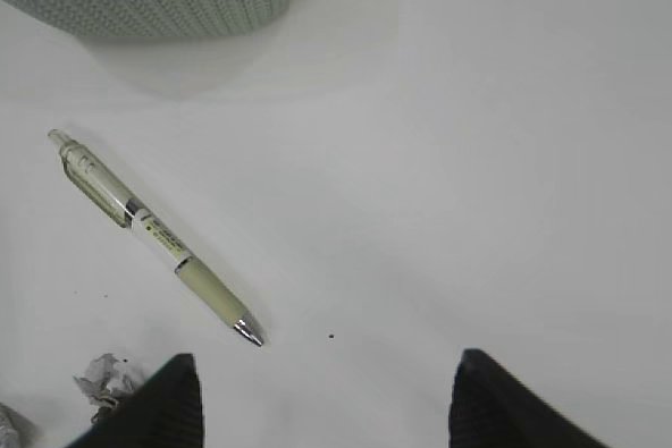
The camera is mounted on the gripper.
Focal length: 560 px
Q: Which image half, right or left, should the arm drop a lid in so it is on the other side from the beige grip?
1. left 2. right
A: 2. right
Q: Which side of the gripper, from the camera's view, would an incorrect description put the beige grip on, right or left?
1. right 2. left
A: 1. right
